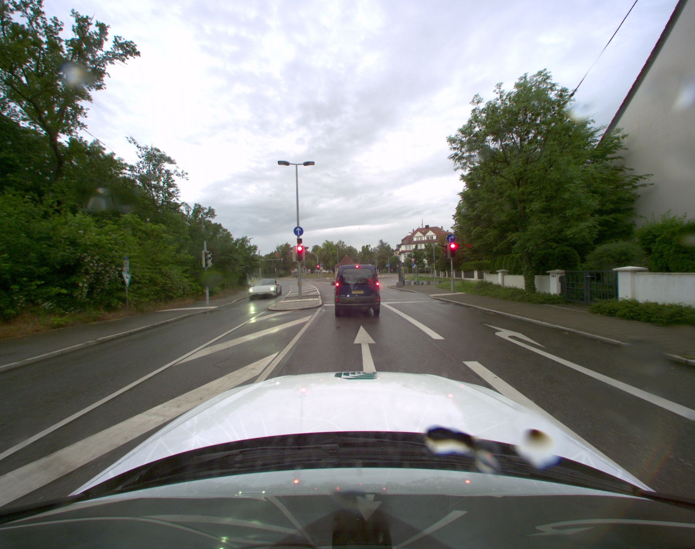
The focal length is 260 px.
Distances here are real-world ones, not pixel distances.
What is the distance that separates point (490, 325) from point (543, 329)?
1.20 m

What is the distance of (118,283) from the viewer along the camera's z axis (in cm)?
1148

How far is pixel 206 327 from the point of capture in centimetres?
840

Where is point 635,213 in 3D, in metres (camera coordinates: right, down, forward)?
(13.99, -2.89, 12.86)

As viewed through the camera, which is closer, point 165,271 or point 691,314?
point 691,314

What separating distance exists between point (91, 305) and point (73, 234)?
302 cm

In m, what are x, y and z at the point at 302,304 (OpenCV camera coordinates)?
(-2.37, 1.47, 12.22)

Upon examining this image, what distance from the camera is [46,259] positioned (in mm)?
9736

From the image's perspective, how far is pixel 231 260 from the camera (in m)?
25.1

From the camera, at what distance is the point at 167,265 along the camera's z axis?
17278 millimetres

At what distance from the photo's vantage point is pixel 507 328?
6862 millimetres

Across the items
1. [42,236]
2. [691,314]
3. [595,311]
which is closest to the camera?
[691,314]

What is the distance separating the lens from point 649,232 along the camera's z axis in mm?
10493

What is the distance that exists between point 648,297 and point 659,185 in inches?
405

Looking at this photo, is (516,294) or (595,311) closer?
(595,311)

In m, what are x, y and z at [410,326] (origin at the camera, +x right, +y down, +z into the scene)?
(1.66, 1.49, 7.35)

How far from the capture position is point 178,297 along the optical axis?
661 inches

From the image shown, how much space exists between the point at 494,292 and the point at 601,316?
632 cm

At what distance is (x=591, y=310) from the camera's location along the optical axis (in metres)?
8.04

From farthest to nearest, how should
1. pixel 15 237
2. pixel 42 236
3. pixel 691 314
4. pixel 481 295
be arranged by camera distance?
pixel 481 295 → pixel 42 236 → pixel 15 237 → pixel 691 314

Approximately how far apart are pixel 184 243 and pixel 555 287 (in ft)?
81.3

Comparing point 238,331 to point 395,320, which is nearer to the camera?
point 238,331

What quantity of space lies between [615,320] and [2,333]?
58.7 ft
